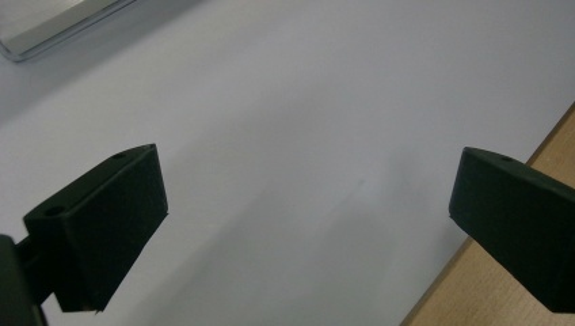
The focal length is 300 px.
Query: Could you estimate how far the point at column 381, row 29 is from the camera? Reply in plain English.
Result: In this image, the depth of the point at column 381, row 29 is roughly 17.8 cm.
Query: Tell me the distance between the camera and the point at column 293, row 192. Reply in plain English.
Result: The point at column 293, row 192 appears at a camera distance of 13.0 cm.
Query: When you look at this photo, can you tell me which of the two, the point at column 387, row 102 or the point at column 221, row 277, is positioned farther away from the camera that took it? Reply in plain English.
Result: Of the two, the point at column 387, row 102 and the point at column 221, row 277, the farther is the point at column 387, row 102.
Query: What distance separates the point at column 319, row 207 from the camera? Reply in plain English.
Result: The point at column 319, row 207 appears at a camera distance of 12.6 cm.
